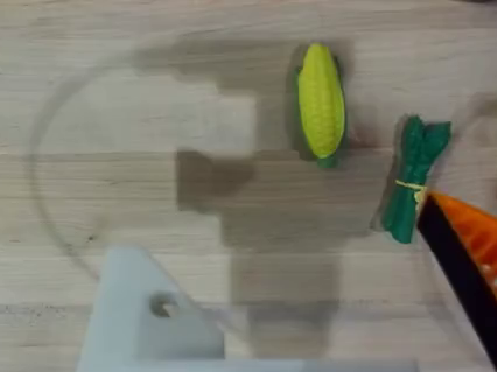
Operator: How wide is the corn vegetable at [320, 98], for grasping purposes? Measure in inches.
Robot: 1.4 in
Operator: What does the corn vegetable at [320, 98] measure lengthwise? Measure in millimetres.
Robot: 100 mm
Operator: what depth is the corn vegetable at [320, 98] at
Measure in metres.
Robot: 0.330 m
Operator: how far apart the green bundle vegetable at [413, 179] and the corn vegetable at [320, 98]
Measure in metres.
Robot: 0.105 m
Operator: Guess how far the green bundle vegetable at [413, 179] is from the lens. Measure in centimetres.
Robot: 35.3 cm
